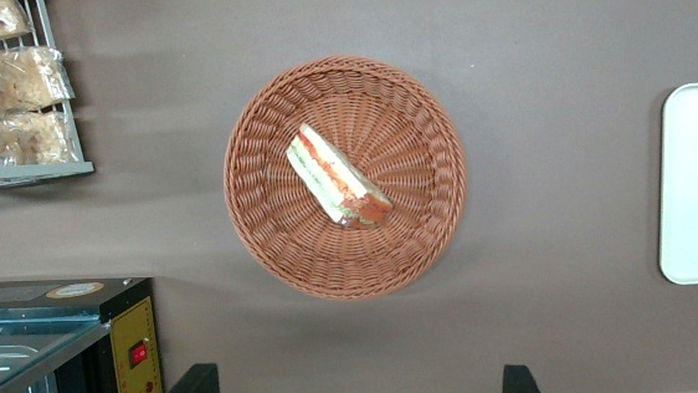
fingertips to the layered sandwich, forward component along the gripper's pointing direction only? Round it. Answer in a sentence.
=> The forward distance from the fingertips along the gripper's axis to the layered sandwich is 36 cm.
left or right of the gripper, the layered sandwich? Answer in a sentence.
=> In this image, the layered sandwich sits on the gripper's left.
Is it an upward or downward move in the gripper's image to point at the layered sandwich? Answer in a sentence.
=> To aim directly at the layered sandwich, the end effector must shift, in its own camera frame, up.
